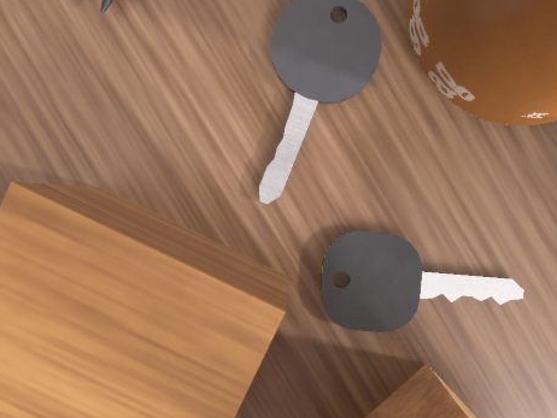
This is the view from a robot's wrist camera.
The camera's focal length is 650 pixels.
Need to know the nearer one: the block located at [106, 340] or the key located at [393, 282].

Should be the block.

Estimate the distance from the camera to pixel [519, 218]. [inches]

It's about 6.1 inches away.

Is the separation between pixel [80, 247] and the camera under 6 inches? (yes/no)

Yes.

What is the depth value of pixel [543, 152] in inches?

It's about 6.0 inches away.

